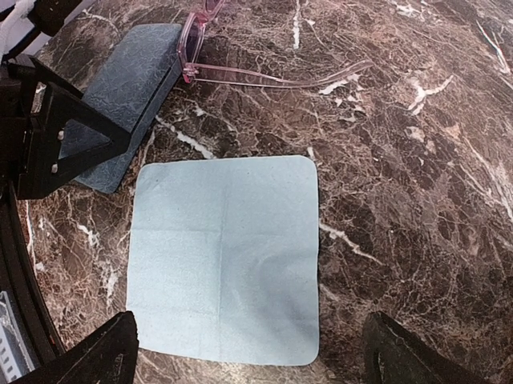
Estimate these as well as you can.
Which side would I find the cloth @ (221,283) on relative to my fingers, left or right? Left
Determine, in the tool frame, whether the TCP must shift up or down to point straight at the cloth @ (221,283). Down
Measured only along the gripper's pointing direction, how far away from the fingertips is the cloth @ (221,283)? About 6.5 centimeters
